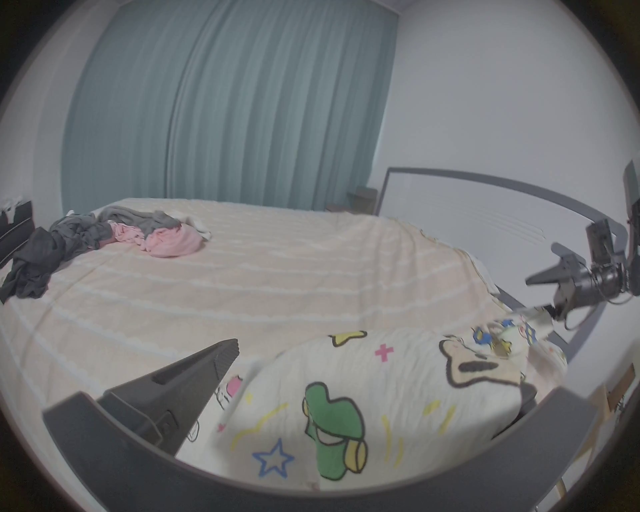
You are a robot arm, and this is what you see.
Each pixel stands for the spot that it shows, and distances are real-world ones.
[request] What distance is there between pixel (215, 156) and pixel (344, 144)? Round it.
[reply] about 4 ft
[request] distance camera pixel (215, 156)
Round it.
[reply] about 4 ft
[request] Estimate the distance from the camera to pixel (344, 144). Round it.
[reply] about 5 ft
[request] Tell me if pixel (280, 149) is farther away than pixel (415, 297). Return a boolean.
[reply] true
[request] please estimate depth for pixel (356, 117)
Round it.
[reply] about 4 ft
